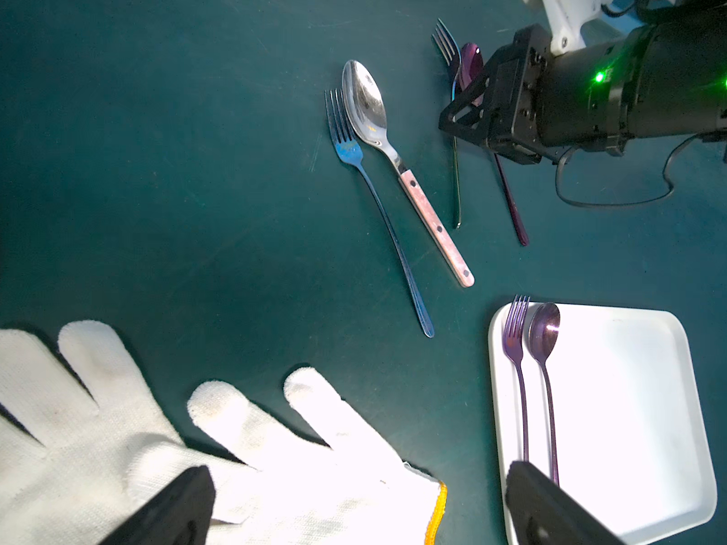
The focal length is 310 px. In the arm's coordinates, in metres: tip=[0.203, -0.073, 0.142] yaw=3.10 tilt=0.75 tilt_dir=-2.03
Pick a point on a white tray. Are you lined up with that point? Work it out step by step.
White tray: pixel (634, 457)
Going straight down, the gripper lands at: (294, 405)
Gap right in the image: about 0.362 m
Gap up in the image: about -0.066 m
Image right, in the arm's axes = (cos(yaw), sin(yaw)) = (cos(3.10), sin(3.10)) = (-0.999, 0.042)
Image up, in the arm's axes = (-sin(yaw), cos(yaw)) = (-0.042, -0.999)
Move = gap right * image right + gap up * image up = 0.362 * (-0.999, 0.042) + (-0.066) * (-0.042, -0.999) = (-0.359, 0.081) m
Goal = tip + move = (0.203, -0.073) + (-0.359, 0.081) = (-0.156, 0.008) m
Distance to move = sqrt((-0.359)^2 + 0.081^2) = 0.368 m
Lined up (within 0.02 m)? 0.368 >= 0.02, so no
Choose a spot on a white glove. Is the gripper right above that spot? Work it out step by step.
White glove: pixel (306, 494)
Going straight down, the gripper lands at: (294, 405)
Gap right in the image: about 0.010 m
Gap up in the image: about -0.054 m
Image right, in the arm's axes = (cos(yaw), sin(yaw)) = (cos(3.10), sin(3.10)) = (-0.999, 0.042)
Image up, in the arm's axes = (-sin(yaw), cos(yaw)) = (-0.042, -0.999)
Move = gap right * image right + gap up * image up = 0.010 * (-0.999, 0.042) + (-0.054) * (-0.042, -0.999) = (-0.008, 0.054) m
Goal = tip + move = (0.203, -0.073) + (-0.008, 0.054) = (0.195, -0.019) m
Distance to move = sqrt((-0.008)^2 + 0.054^2) = 0.055 m
Lined up (within 0.02 m)? 0.055 >= 0.02, so no
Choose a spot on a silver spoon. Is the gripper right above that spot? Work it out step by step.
Silver spoon: pixel (364, 105)
Going straight down, the gripper lands at: (294, 405)
Gap right in the image: about 0.046 m
Gap up in the image: about 0.226 m
Image right, in the arm's axes = (cos(yaw), sin(yaw)) = (cos(3.10), sin(3.10)) = (-0.999, 0.042)
Image up, in the arm's axes = (-sin(yaw), cos(yaw)) = (-0.042, -0.999)
Move = gap right * image right + gap up * image up = 0.046 * (-0.999, 0.042) + 0.226 * (-0.042, -0.999) = (-0.055, -0.224) m
Goal = tip + move = (0.203, -0.073) + (-0.055, -0.224) = (0.148, -0.297) m
Distance to move = sqrt((-0.055)^2 + (-0.224)^2) = 0.231 m
Lined up (within 0.02 m)? 0.231 >= 0.02, so no
